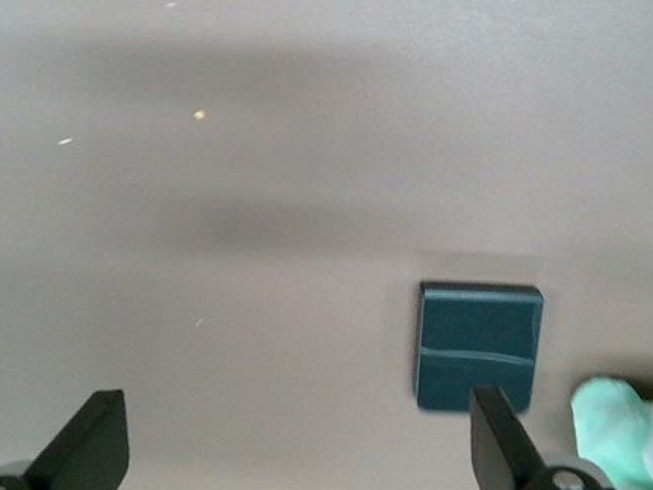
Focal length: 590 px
**Operator check: the phone at 479,345 left or right of TCP?**
right

**remaining end effector advance to the phone at 479,345?**
approximately 17.8 cm

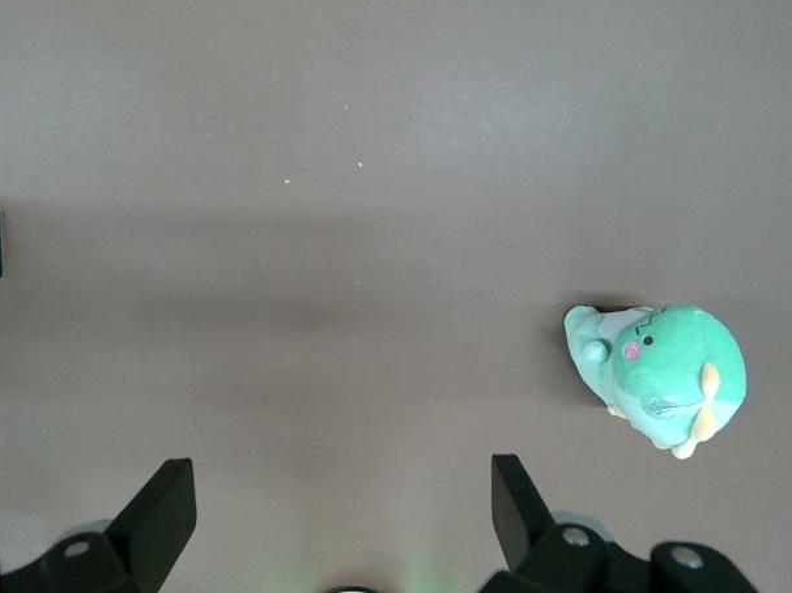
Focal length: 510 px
**Operator check: the green plush toy at 661,374 left or right of TCP?**
right

**remaining end effector advance to the green plush toy at 661,374?**
approximately 24.9 cm

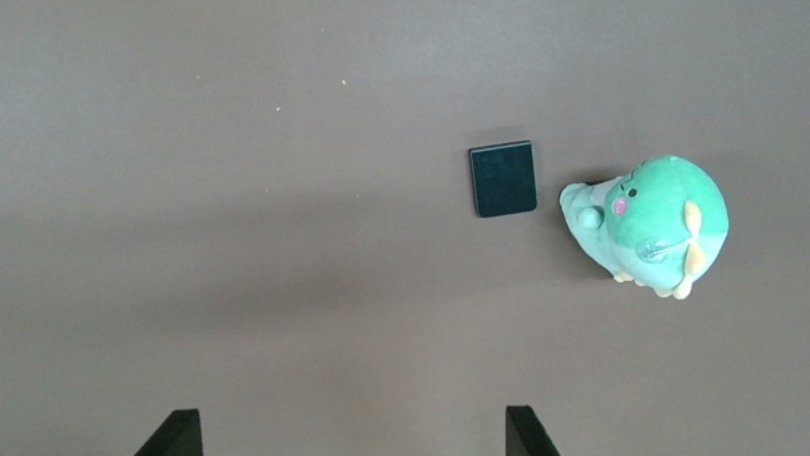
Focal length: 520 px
**Operator check: the green dinosaur plush at 652,221 left or right of TCP?**
right

**remaining end effector advance to the green dinosaur plush at 652,221?**
approximately 29.8 cm

